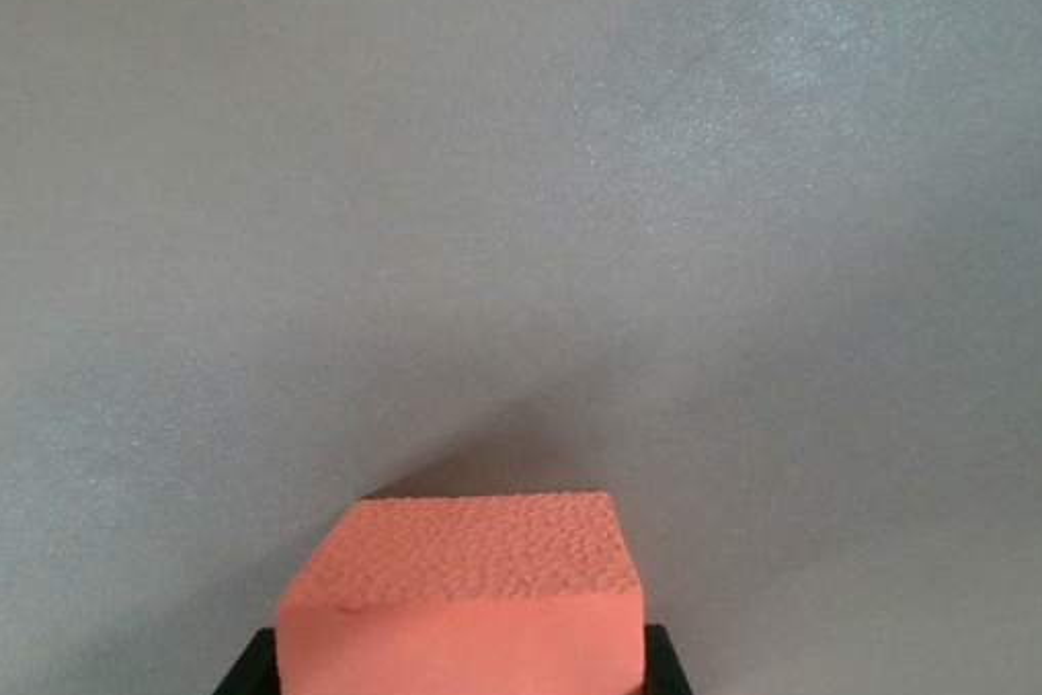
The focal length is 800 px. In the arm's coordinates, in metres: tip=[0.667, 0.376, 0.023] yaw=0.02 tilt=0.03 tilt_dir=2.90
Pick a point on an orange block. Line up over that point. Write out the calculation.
Orange block: at (460, 652)
Spot straight below the gripper: (461, 656)
Offset right in the image ≈ 0.003 m
Offset up in the image ≈ 0.019 m
Image right, in the arm's axes = (cos(yaw), sin(yaw)) = (cos(0.02), sin(0.02)) = (1.000, 0.020)
Image up, in the arm's axes = (-sin(yaw), cos(yaw)) = (-0.020, 1.000)
Move = offset right × image right + offset up × image up = 0.003 × (1.000, 0.020) + 0.019 × (-0.020, 1.000) = (0.003, 0.019) m
New position = tip + move = (0.667, 0.376) + (0.003, 0.019) = (0.670, 0.395) m
Length of the move = √(0.003² + 0.019²) = 0.019 m
Lined up before the move (within 0.02 m)? 0.019 < 0.02, so yes
